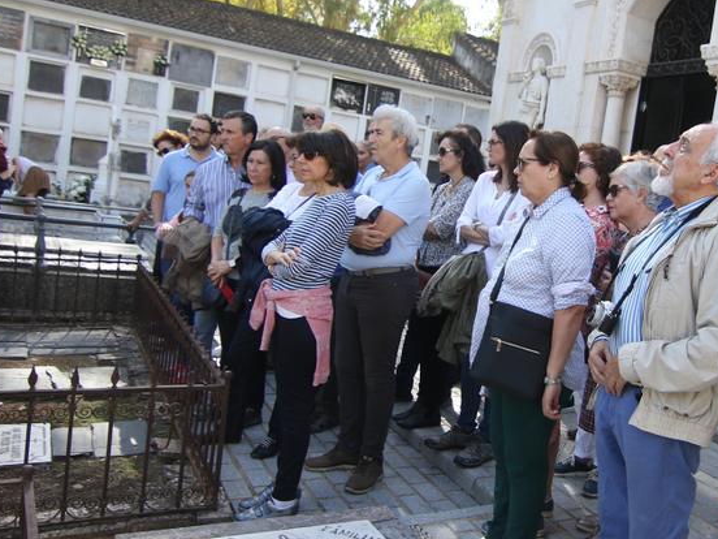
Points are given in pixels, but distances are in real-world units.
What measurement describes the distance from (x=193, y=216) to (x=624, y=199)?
3468 mm

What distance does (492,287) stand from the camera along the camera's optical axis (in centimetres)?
356

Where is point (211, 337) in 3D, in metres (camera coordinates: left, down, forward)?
(0.99, 0.47, 6.00)

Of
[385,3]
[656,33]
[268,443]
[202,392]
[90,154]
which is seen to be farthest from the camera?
[385,3]

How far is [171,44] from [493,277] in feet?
45.5

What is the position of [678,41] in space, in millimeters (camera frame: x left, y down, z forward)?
(-3939, -2838, 9593)

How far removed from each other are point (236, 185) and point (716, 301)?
419cm

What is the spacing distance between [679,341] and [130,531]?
273 centimetres

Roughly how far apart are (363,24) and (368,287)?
2365 cm

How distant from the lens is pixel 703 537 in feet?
12.8

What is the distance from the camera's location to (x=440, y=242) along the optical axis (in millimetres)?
5623

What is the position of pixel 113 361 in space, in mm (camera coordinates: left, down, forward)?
(1806, 690, 6706)

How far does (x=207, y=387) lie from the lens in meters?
4.00

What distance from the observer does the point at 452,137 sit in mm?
5478

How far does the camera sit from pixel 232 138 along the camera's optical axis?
6012 millimetres

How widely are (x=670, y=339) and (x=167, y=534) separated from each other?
2062mm

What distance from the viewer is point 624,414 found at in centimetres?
265

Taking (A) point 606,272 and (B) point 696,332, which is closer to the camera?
(B) point 696,332

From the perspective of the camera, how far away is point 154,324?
650cm

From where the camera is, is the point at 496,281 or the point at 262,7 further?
the point at 262,7

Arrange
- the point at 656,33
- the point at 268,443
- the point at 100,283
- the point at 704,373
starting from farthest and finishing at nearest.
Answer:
the point at 656,33 → the point at 100,283 → the point at 268,443 → the point at 704,373

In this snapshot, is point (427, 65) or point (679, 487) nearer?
point (679, 487)

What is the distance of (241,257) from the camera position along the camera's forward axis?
15.9 feet
